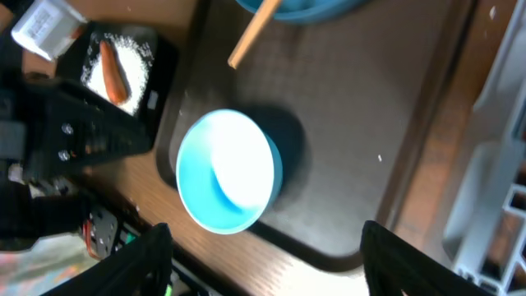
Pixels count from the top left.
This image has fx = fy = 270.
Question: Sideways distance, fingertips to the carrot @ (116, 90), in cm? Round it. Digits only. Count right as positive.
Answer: -23

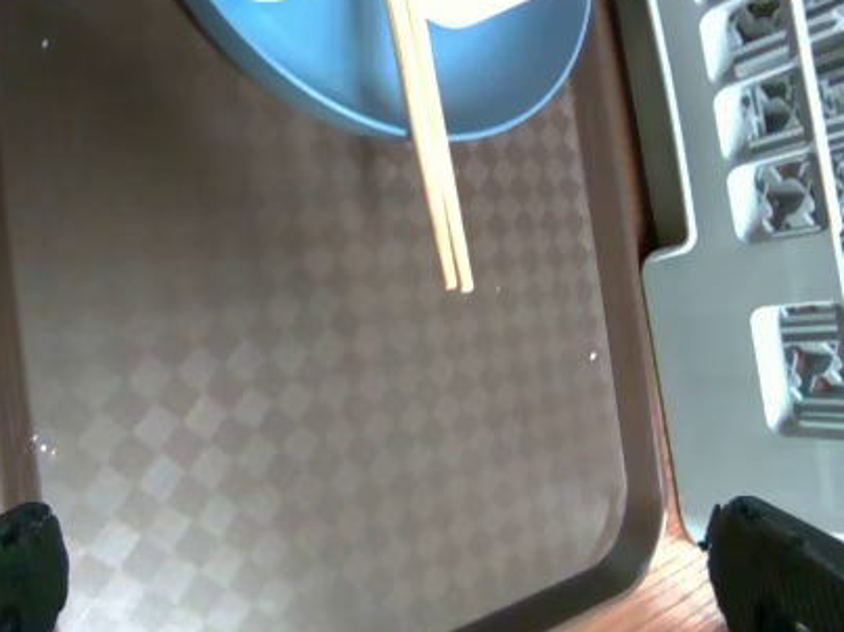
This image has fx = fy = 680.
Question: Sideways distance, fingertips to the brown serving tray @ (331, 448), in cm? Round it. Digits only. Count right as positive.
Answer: -2

